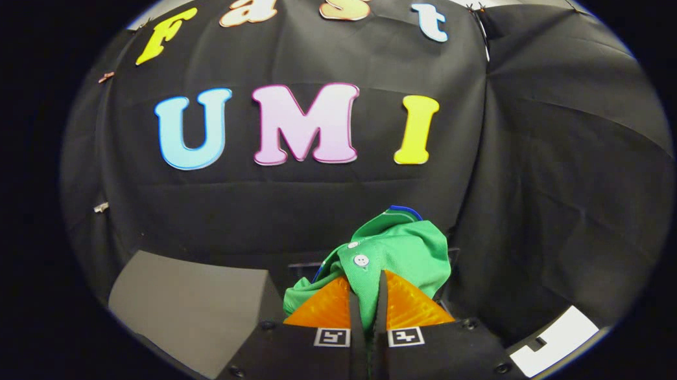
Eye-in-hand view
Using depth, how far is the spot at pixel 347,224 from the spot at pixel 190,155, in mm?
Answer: The estimated distance from the spot at pixel 190,155 to the spot at pixel 347,224 is 689 mm.
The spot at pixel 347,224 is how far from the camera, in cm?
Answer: The estimated depth of the spot at pixel 347,224 from the camera is 84.6 cm.
